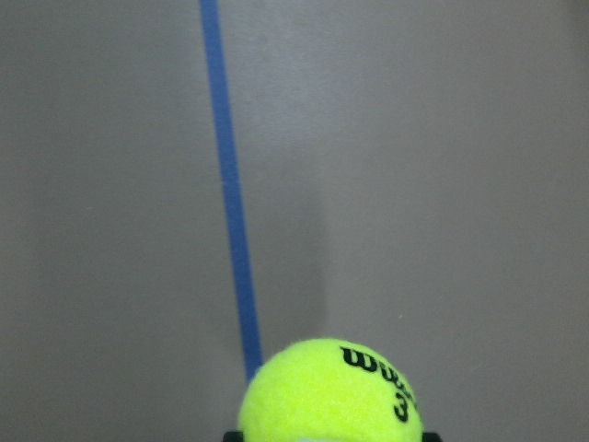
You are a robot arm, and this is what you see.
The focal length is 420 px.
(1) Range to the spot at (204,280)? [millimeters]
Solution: That's 272 millimeters.
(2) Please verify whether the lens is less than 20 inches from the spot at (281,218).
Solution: Yep
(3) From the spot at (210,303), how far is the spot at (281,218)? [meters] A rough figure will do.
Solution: That's roughly 0.07 meters.
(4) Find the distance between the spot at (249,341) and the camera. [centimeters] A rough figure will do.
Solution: Somewhere near 27 centimeters.
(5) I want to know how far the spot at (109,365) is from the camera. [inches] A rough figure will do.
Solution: Roughly 10 inches.
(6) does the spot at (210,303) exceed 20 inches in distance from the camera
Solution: Nope
